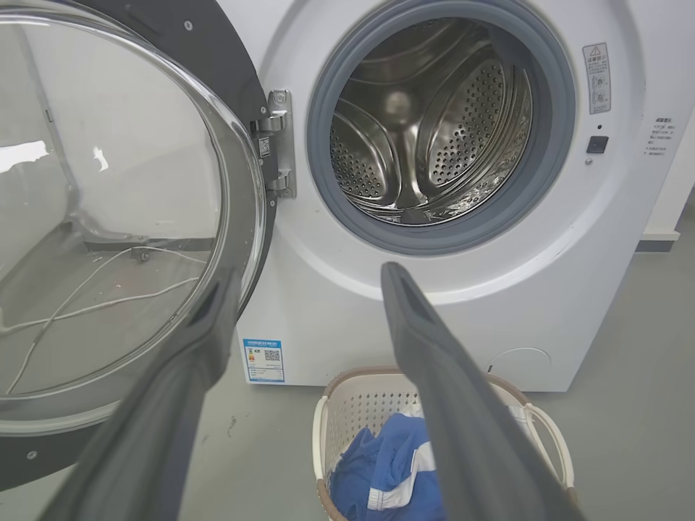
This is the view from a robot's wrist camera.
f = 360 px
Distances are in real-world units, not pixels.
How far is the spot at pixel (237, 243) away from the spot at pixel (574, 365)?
about 62.6 cm
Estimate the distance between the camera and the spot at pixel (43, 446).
about 28.3 cm
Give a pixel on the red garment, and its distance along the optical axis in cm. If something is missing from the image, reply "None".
None
